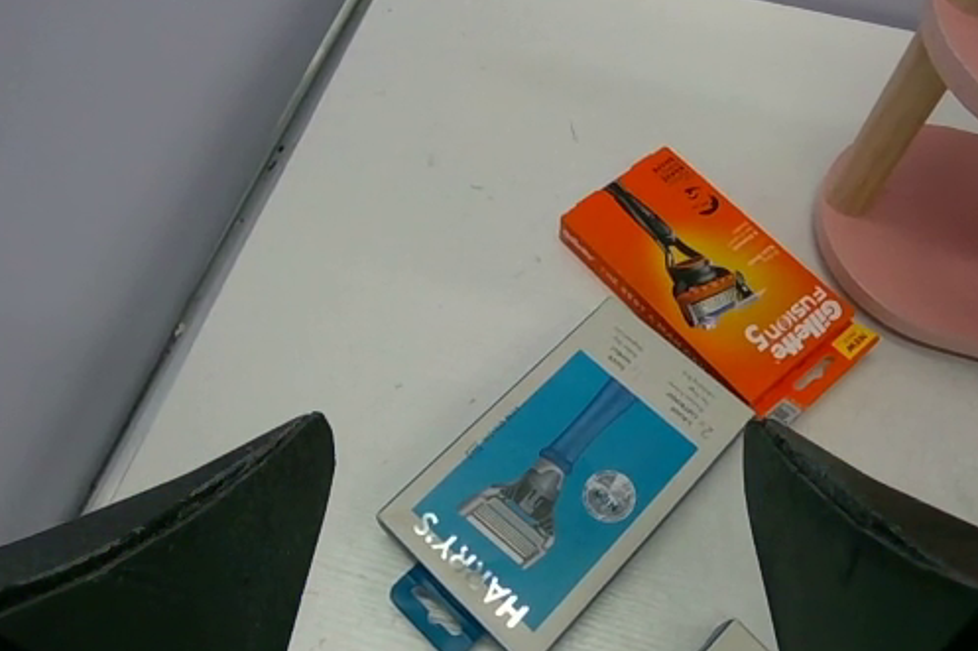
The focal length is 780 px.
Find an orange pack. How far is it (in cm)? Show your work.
Pixel: (677, 252)
Edges: (605, 187), (829, 386)
Span in pixels = sqrt((829 - 605)^2 + (386 - 187)^2) = 300 px
True span: about 19.3 cm
Distance = focal length * true span / span in pixels = 780 * 19.3 / 300 = 50.2 cm
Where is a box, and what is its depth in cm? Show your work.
Pixel: (524, 518)
Edges: (421, 629), (671, 348)
Span in pixels = sqrt((671 - 421)^2 + (629 - 348)^2) = 376 px
True span: about 20.6 cm
Distance = focal length * true span / span in pixels = 780 * 20.6 / 376 = 42.7 cm
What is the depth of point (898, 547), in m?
0.09
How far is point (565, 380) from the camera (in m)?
0.44
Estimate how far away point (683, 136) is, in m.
0.58
